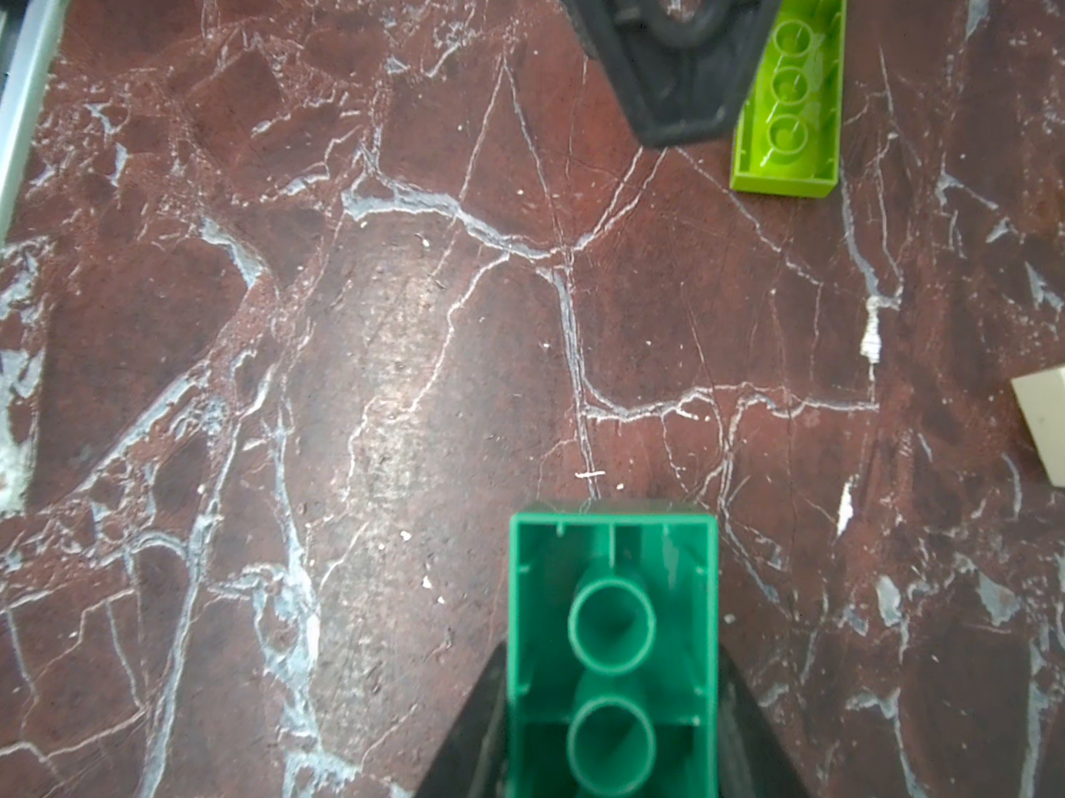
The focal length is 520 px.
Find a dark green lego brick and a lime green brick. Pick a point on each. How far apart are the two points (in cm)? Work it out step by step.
Dark green lego brick: pixel (612, 629), depth ~ 8.1 cm
Lime green brick: pixel (785, 143), depth ~ 17.1 cm
Gap in the image plane ~ 12.3 cm
Depth gap = 17.1 - 8.1 = 9.0 cm
Straight-line distance = sqrt(gap in the image plane**2 + depth gap**2) = sqrt(12.3**2 + 9.0**2) = 15.2 cm
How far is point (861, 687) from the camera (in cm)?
15.3
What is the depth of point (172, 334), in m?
0.177
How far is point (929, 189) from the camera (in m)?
0.175
